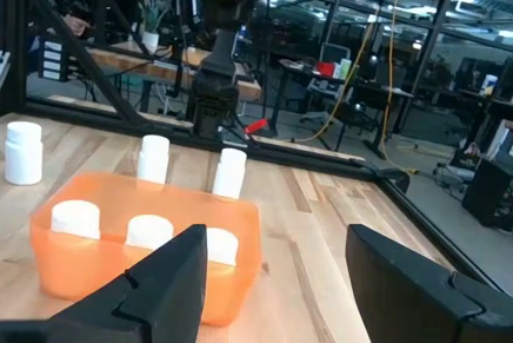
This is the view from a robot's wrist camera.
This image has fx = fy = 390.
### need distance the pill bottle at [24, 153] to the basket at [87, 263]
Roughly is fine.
24 centimetres

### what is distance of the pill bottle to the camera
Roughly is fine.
46 centimetres

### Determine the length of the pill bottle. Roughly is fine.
8 centimetres

